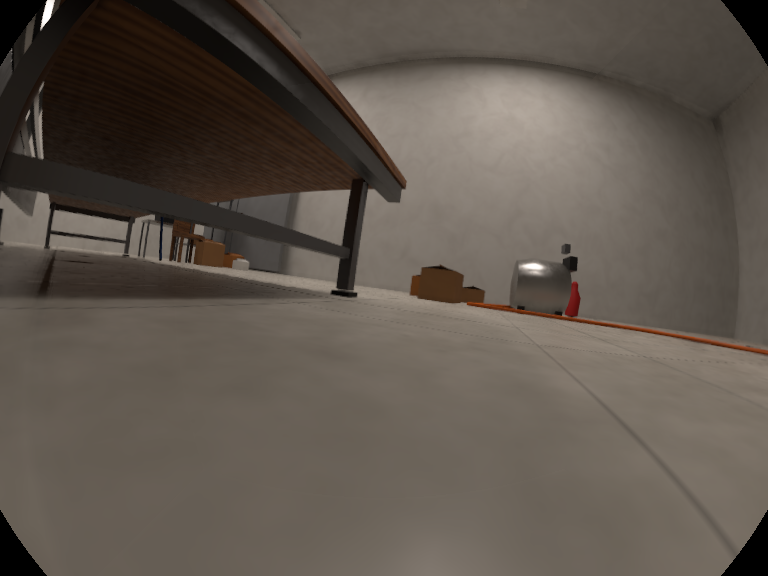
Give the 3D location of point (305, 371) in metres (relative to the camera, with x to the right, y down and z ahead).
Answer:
(-0.092, 0.098, 0.293)

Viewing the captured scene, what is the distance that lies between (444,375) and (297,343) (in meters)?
0.231

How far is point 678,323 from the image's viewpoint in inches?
96.27

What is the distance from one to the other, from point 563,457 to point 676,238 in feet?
17.703

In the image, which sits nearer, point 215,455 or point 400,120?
point 215,455

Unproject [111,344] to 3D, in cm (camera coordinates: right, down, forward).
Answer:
(-32.9, 6.8, 19.7)

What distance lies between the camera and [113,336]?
21.9 centimetres

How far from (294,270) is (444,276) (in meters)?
3.276

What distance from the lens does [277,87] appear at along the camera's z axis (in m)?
0.559

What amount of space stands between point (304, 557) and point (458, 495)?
92 millimetres

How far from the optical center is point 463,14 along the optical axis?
104.49 inches

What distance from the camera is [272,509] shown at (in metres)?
0.090

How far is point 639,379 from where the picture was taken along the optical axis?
0.319 metres

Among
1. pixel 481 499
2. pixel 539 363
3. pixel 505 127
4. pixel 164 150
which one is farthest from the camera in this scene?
pixel 505 127

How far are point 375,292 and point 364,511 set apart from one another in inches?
100.36

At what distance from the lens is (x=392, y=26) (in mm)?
3214

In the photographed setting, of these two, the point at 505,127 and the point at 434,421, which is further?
the point at 505,127

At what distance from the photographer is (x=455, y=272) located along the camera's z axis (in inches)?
94.26

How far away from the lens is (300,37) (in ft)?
11.390

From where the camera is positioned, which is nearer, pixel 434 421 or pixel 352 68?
pixel 434 421

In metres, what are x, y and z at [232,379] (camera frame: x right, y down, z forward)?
(-0.151, 0.091, 0.226)

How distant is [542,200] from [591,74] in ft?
10.996

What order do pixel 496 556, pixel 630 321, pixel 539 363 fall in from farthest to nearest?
pixel 630 321
pixel 539 363
pixel 496 556
